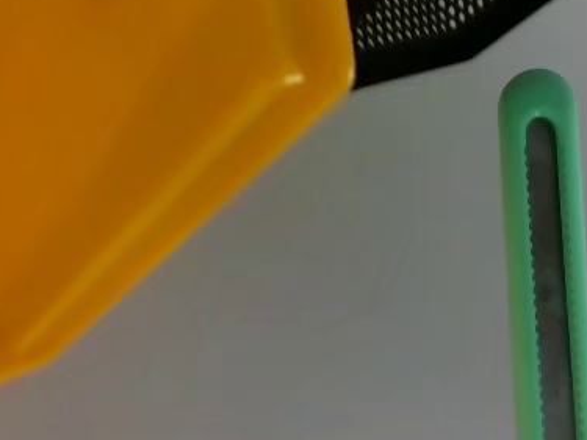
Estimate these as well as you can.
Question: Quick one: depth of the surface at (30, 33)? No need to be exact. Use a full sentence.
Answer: The z-distance from the camera to the surface at (30, 33) is 20 cm.

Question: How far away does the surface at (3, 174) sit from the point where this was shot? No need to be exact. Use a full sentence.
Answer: The surface at (3, 174) has a depth from the camera of 24 cm.

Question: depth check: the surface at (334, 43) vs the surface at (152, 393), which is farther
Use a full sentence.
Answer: Given the surface at (334, 43) and the surface at (152, 393), the farther one from the lens is the surface at (152, 393).

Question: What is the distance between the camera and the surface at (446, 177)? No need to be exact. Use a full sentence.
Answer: The range from the camera to the surface at (446, 177) is 44 cm.

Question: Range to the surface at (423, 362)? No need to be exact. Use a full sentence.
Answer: Judging by eye, the surface at (423, 362) is 40 cm from the camera.

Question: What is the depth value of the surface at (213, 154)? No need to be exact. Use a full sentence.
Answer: From where the picture was taken, the surface at (213, 154) is about 16 cm away.

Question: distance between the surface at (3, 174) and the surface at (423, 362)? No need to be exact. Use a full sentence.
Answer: The segment joining the surface at (3, 174) and the surface at (423, 362) has a length of 22 cm.

